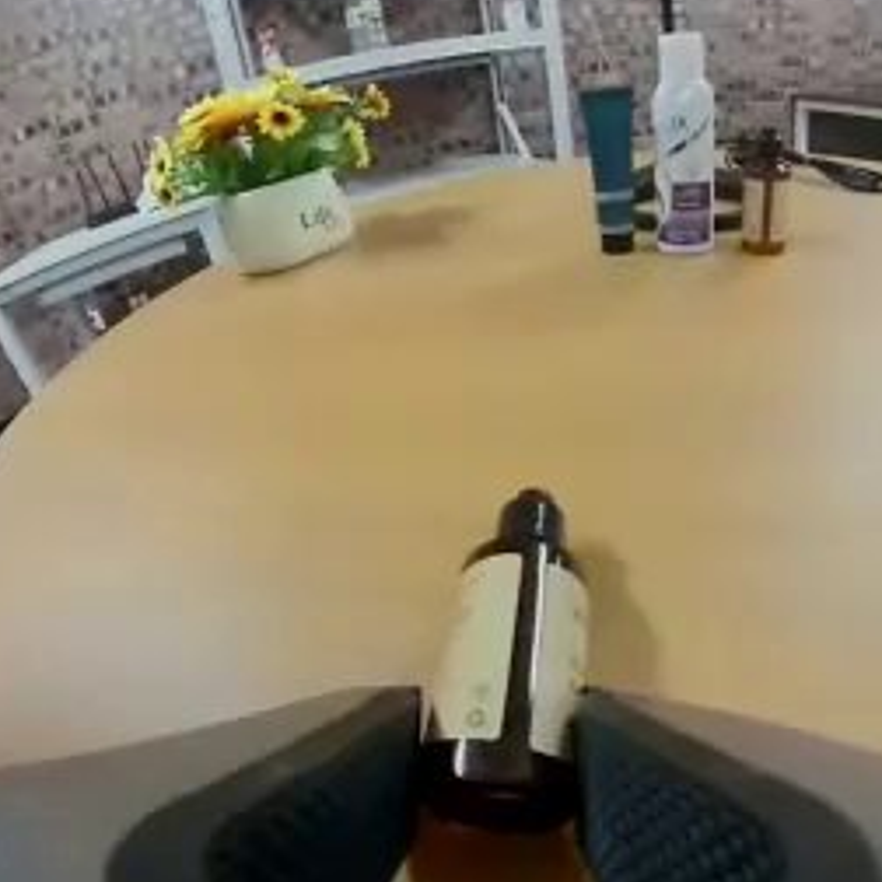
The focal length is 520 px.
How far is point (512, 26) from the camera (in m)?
1.461
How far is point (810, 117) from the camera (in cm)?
240.7
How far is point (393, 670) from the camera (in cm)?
13.0
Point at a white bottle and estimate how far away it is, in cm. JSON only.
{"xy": [684, 96], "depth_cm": 28.6}
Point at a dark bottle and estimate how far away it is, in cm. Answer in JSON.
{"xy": [512, 663], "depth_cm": 10.1}
